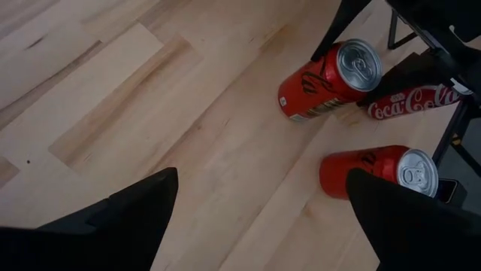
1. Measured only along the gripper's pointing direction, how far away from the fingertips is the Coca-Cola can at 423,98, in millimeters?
200
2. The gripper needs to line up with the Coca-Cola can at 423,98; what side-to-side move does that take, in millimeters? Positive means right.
213
